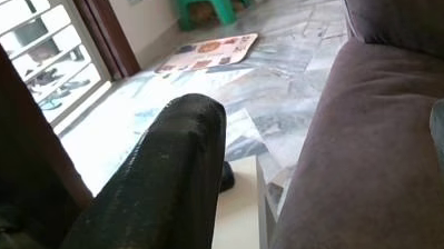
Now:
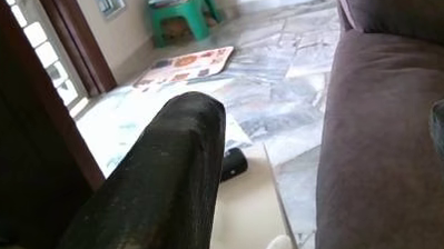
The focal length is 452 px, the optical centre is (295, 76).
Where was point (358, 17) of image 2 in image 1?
[359, 25]
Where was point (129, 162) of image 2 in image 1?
on the gripper
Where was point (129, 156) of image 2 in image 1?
on the gripper
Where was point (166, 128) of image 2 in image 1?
on the gripper
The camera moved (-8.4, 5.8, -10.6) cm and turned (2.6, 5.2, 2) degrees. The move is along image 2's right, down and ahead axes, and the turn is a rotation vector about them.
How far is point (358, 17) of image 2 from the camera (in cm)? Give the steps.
Match in image 1: (359, 25)
Lens distortion: small
With the camera's turn undone = (359, 25) rotated by (-2.6, -5.2, -2) degrees = (316, 45)
Shift in x = 316 - 358 = -42 px
Pixels from centre = 316 - 295 = 21 px
Depth = (focal length * move right - pixels from centre * move ahead) / shift = (452 * (-8.4) - 21 * (-10.6)) / (-42) = (-3796.8 - (-222.6)) / (-42) = -3574.2 / (-42) = 85.1 cm
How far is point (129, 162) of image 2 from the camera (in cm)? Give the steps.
Match in image 1: it moves with the camera, so can't triangulate
Estimated depth ≈ 7.0 cm
